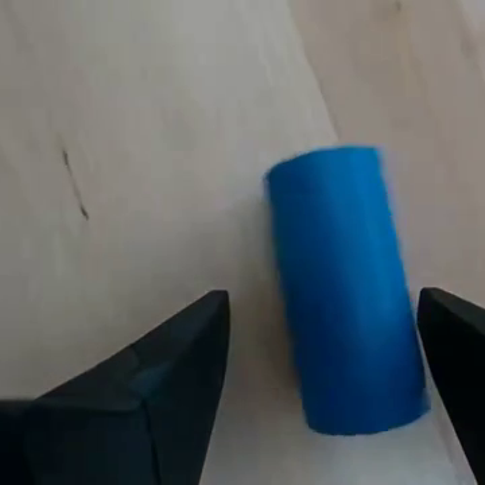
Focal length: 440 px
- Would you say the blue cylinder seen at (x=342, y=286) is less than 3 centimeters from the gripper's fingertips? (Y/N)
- Y
